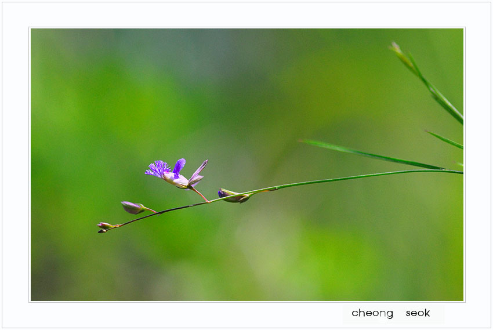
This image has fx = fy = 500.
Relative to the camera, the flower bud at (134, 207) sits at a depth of 76mm.
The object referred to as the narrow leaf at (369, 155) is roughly 21mm long.
